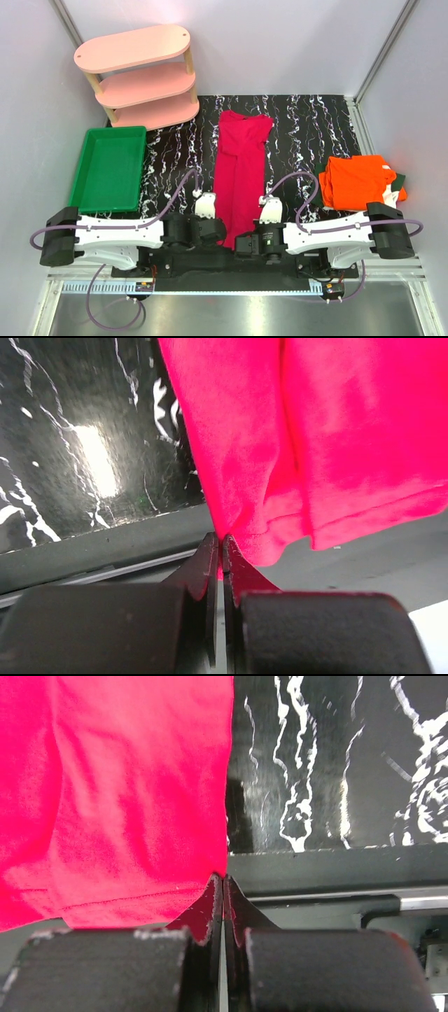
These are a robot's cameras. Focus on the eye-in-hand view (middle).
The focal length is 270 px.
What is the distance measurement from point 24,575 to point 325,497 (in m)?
0.211

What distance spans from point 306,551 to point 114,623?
21.0cm

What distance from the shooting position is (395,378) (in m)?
0.176

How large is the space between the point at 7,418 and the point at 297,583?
23.3cm

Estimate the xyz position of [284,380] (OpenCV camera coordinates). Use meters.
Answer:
(0.036, -0.078, 0.166)

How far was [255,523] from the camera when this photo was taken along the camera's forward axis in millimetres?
166

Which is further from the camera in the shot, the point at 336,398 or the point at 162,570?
the point at 162,570

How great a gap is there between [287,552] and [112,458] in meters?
0.147

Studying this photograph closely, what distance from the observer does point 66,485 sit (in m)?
0.175

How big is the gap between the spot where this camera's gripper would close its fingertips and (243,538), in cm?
2.0

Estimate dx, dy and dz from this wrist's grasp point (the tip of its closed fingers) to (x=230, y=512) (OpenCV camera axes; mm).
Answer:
(5, -17, 12)

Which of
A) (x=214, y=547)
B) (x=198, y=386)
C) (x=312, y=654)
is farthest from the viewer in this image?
(x=198, y=386)

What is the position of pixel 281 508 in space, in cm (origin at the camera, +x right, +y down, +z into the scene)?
(3.6, -0.1, 17.6)

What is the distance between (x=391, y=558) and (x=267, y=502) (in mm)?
153

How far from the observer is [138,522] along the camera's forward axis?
193mm

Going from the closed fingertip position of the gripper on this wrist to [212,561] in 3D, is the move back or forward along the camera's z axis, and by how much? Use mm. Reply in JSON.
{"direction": "back", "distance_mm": 43}

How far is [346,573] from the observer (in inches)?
9.41

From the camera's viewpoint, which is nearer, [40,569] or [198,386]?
[198,386]

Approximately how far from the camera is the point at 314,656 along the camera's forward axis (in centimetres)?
3.0

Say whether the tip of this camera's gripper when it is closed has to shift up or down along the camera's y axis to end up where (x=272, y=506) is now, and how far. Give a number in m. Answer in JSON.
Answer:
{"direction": "up", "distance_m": 0.021}

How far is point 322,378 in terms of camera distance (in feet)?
0.544

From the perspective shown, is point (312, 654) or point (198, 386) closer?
point (312, 654)

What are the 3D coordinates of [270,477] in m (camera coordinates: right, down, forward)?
(0.028, -0.019, 0.172)

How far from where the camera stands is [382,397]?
0.177 m

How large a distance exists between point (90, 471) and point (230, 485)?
0.298ft

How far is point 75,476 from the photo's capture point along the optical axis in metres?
0.174

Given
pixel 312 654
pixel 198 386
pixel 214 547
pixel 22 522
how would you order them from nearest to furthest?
pixel 312 654 < pixel 214 547 < pixel 198 386 < pixel 22 522
